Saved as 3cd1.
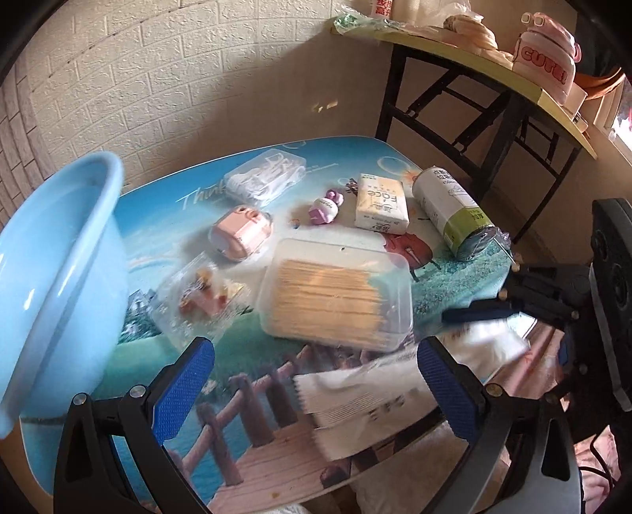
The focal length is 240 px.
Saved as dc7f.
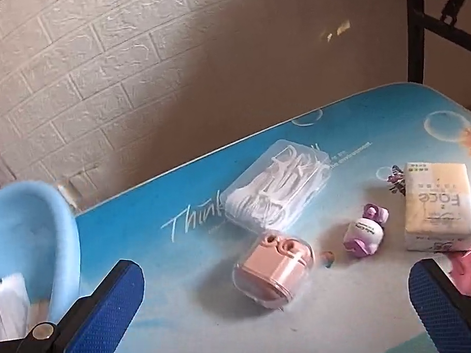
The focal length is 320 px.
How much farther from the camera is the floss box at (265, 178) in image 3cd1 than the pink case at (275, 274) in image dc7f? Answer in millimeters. 52
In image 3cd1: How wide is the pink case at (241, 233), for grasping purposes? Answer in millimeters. 47
